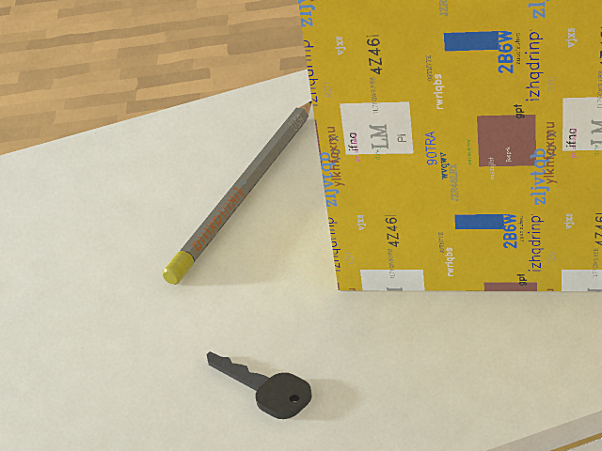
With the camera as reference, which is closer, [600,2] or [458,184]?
[600,2]

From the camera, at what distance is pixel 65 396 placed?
0.50m

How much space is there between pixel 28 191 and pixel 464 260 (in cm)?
23.3

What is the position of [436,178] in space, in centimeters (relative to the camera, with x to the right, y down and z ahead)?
(5.3, -1.9, 48.6)

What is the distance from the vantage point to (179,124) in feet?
2.14

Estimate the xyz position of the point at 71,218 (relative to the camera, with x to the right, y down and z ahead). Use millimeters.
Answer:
(-111, -3, 597)

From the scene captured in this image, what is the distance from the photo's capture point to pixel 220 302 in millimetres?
536

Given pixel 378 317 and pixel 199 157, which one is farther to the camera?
pixel 199 157

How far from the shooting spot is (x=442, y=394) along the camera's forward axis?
47.7cm

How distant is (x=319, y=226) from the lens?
568mm

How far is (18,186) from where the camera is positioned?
2.049 ft

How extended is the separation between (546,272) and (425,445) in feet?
0.32

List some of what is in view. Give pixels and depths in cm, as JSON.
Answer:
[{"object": "pencil", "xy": [234, 196], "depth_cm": 58.1}]

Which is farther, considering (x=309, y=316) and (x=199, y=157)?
(x=199, y=157)

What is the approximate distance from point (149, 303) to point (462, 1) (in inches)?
7.73

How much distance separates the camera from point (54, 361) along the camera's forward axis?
51.9cm

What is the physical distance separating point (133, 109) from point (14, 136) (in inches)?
5.74

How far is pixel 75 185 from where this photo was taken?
0.62 m
